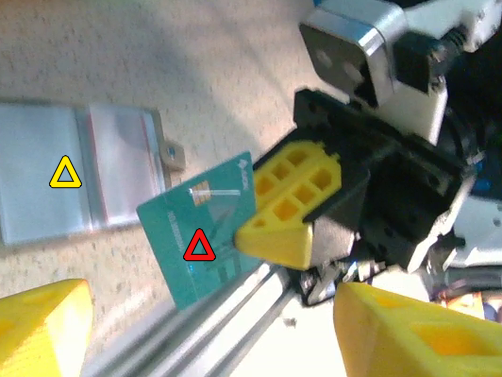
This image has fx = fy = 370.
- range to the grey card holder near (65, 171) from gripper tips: 20 centimeters.
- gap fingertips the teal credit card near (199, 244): 8 centimeters.
